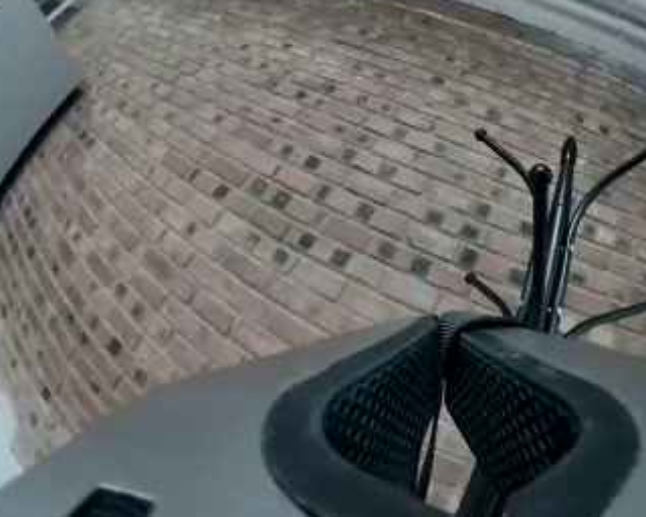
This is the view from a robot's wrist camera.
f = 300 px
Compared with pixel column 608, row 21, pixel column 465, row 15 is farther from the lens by 314 mm.
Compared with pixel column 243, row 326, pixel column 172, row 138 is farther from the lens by 209 mm.
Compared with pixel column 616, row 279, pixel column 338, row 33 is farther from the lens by 405 mm.
